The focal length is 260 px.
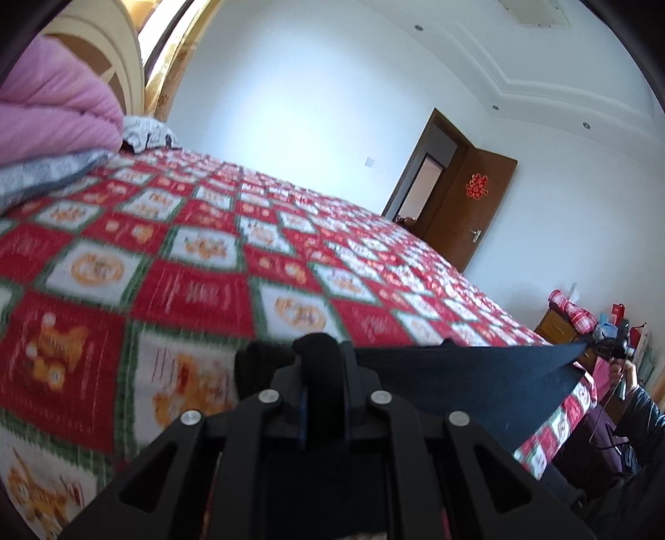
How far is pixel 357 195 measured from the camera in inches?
95.28

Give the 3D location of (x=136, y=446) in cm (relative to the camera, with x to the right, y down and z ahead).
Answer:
(-8.6, 7.4, 7.4)

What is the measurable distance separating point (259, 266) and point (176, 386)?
6.65 inches

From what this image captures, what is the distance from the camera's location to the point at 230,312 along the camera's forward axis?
17.9cm

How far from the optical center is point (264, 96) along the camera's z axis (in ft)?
5.357

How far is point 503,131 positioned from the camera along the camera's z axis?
2101 mm

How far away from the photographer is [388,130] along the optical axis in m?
2.128

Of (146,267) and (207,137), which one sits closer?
(146,267)

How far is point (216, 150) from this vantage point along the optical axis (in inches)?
68.99

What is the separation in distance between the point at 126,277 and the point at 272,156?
83.64 inches

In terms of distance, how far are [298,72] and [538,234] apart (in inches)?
103.90

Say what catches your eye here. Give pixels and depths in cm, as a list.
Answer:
- bed (208, 257): 22.9 cm

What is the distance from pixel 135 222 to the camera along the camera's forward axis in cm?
21.9

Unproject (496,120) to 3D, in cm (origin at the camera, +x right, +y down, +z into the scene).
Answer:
(217.7, -207.8, 218.3)

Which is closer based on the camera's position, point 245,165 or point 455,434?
point 455,434

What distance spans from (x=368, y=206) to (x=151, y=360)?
261.0 cm

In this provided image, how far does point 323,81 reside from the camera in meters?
1.691

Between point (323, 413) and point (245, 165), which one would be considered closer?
point (323, 413)
